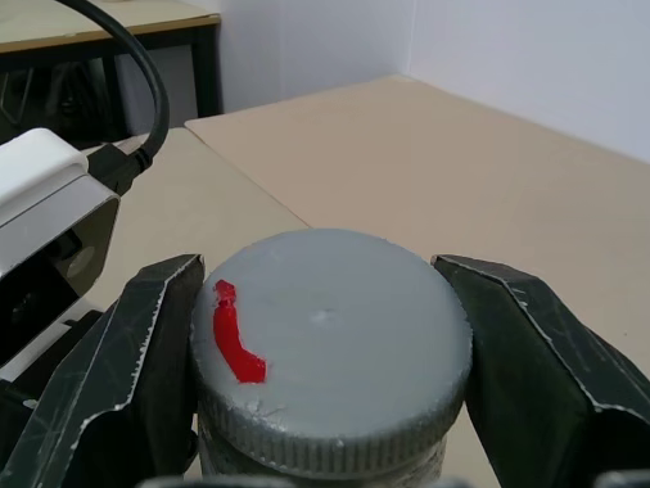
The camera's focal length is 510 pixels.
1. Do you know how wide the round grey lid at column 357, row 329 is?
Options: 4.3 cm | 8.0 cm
4.3 cm
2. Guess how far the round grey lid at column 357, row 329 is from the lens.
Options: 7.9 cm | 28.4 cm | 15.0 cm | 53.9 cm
7.9 cm
